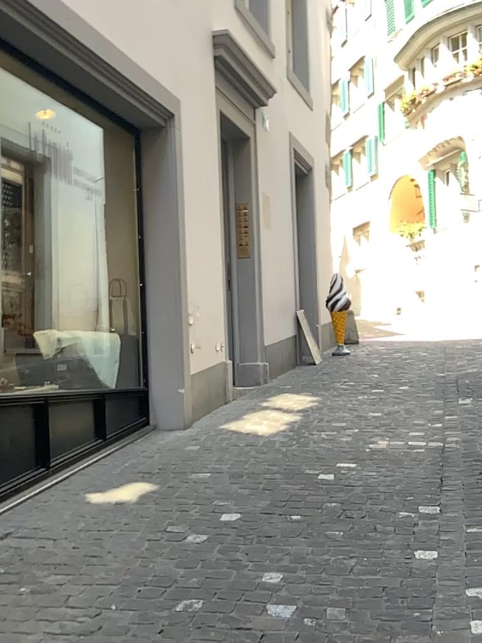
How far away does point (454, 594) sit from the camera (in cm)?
341

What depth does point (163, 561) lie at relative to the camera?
389 cm

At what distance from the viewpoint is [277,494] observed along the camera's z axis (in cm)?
484

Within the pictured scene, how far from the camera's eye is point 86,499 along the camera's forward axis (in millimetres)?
4854

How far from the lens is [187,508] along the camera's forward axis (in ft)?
15.2

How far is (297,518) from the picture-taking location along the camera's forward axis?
174 inches
